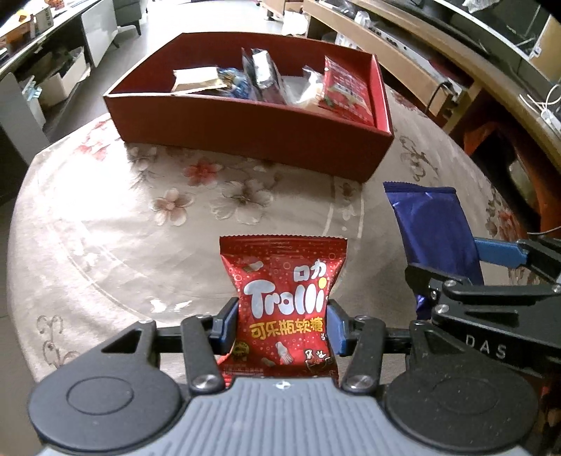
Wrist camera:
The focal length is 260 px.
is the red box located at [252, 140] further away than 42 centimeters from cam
no
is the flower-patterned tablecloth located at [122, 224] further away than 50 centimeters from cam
no
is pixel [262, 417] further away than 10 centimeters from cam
no
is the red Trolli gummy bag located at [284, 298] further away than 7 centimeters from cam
yes
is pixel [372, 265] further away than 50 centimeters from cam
no
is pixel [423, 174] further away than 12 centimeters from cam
yes
